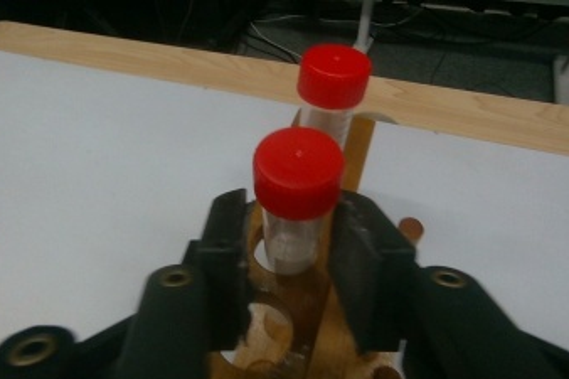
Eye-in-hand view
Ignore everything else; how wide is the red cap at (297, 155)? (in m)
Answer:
0.016 m.
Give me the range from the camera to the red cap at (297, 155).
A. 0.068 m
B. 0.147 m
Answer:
A
